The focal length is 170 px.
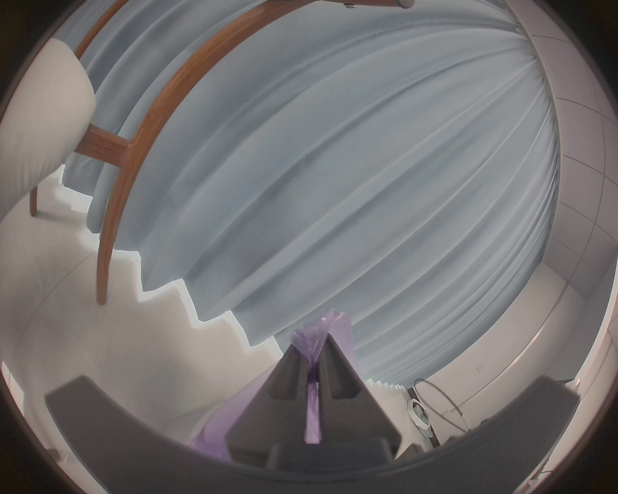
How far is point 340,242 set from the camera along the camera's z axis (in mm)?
441

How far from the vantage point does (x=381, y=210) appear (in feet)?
1.381

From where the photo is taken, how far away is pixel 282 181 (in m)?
0.360

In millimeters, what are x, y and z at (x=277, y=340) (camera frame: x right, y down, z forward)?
(-122, 371, 606)

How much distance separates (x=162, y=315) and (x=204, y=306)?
147 millimetres

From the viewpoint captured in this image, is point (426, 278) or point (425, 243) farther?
point (426, 278)

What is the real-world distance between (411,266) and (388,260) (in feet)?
0.256

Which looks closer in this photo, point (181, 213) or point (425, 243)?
point (181, 213)

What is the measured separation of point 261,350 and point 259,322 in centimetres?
24.4

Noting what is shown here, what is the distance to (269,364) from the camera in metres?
0.615

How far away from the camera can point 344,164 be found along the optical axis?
33.6 cm

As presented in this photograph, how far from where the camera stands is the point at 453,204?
1.506 ft

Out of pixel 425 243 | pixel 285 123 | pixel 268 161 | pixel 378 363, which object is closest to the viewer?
pixel 285 123

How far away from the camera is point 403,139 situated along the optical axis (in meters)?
0.295

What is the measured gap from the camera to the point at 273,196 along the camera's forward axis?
0.364 m

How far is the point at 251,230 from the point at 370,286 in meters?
0.402

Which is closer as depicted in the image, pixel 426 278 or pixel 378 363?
pixel 426 278

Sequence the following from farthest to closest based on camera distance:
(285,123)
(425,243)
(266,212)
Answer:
(425,243), (266,212), (285,123)

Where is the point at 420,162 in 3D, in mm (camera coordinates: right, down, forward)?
(331, -252, 402)

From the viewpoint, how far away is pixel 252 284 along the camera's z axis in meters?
0.435

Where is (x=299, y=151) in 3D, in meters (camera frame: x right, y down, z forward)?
(-0.020, -0.208, 0.333)

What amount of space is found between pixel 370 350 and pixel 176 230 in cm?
93.8

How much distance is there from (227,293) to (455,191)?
2.273 feet
